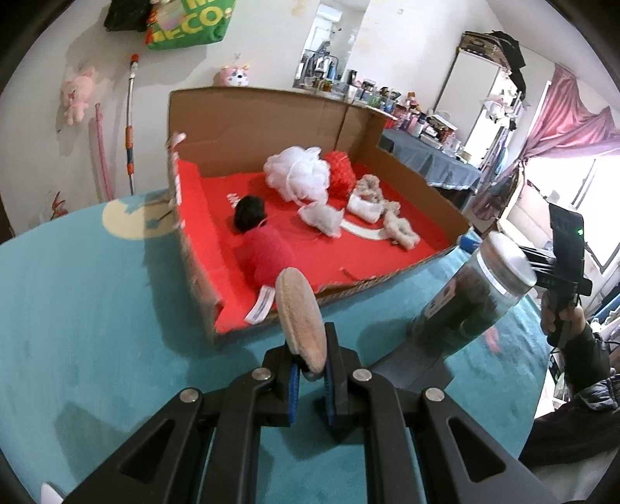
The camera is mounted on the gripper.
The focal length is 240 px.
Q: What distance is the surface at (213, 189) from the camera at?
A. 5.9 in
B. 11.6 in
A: B. 11.6 in
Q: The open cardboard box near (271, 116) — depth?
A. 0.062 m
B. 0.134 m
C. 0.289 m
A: C. 0.289 m
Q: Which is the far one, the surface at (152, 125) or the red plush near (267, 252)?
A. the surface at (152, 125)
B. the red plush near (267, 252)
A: A. the surface at (152, 125)
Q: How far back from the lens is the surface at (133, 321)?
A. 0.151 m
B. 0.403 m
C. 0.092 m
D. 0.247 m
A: A. 0.151 m
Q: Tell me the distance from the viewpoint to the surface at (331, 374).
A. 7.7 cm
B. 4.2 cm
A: A. 7.7 cm
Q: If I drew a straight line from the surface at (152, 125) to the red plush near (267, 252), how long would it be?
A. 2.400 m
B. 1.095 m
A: B. 1.095 m
